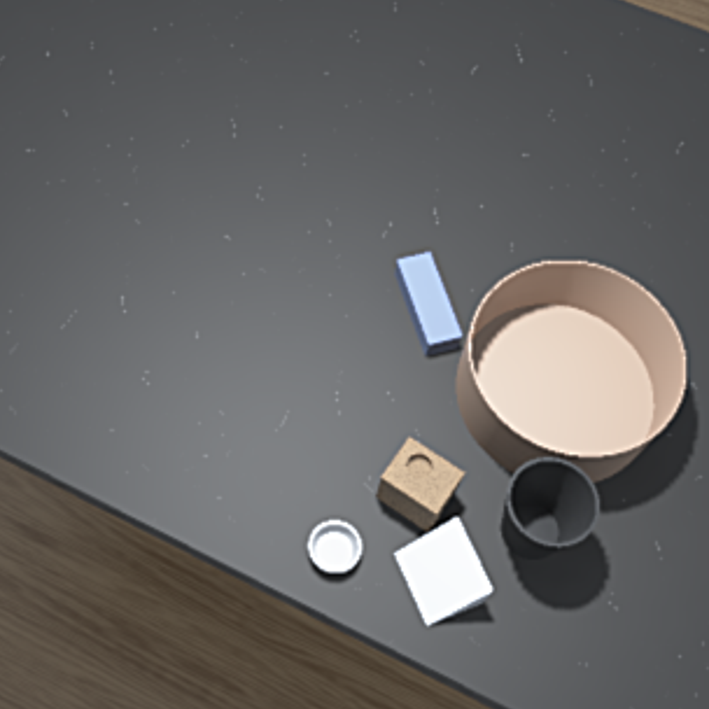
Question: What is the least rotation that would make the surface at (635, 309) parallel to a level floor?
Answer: 89 deg

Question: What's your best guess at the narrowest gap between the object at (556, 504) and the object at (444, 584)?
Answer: 0.04 m

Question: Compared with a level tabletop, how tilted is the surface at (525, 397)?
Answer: 0 deg

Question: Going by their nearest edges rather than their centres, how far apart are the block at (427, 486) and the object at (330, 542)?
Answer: 0.05 m

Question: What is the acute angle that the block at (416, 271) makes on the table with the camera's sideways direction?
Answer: 73 deg

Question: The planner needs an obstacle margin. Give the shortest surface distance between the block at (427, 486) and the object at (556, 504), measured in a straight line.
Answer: 0.04 m

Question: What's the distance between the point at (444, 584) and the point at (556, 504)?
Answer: 0.14 m

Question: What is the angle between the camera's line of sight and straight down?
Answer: 26 deg

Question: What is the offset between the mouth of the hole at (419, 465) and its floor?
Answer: 0.01 m

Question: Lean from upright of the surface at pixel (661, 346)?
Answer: 1 deg

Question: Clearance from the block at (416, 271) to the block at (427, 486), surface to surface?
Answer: 0.12 m

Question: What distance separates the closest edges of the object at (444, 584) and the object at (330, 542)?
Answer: 0.04 m

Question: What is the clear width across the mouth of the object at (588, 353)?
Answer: 0.21 m

